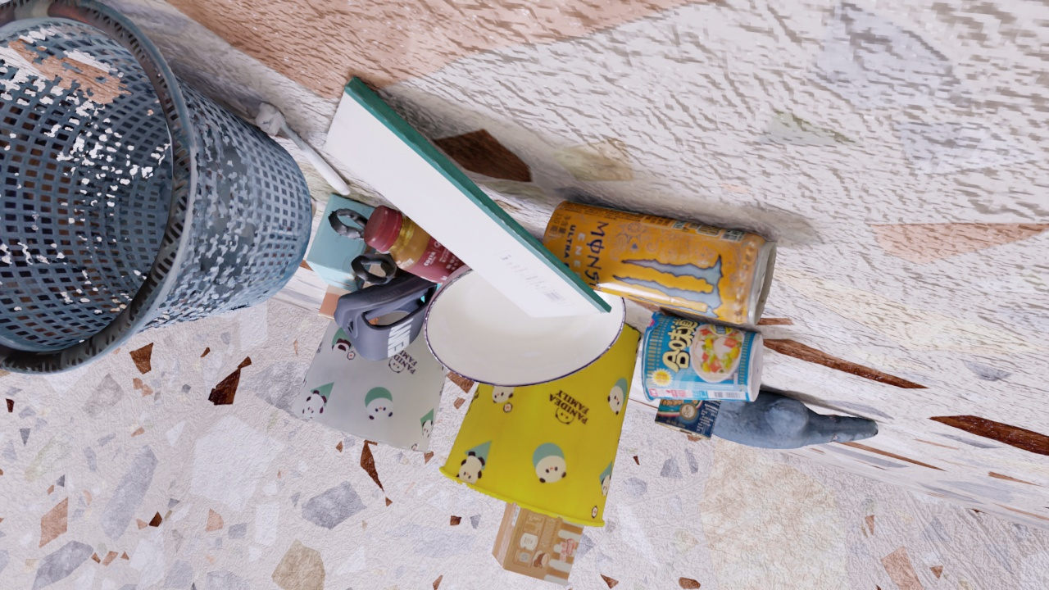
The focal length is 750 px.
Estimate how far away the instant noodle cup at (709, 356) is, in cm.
78.1
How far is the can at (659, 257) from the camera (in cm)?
49.9
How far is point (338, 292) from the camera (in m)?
1.03
